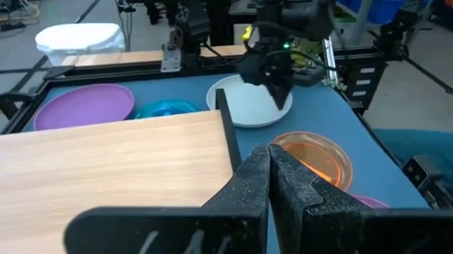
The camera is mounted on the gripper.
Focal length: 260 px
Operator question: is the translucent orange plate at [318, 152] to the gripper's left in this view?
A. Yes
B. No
B. No
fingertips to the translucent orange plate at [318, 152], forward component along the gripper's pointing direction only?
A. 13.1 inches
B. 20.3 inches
A. 13.1 inches
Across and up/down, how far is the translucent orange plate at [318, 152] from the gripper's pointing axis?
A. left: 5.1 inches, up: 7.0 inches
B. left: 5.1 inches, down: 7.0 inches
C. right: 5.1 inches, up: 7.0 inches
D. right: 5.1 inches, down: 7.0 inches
D. right: 5.1 inches, down: 7.0 inches
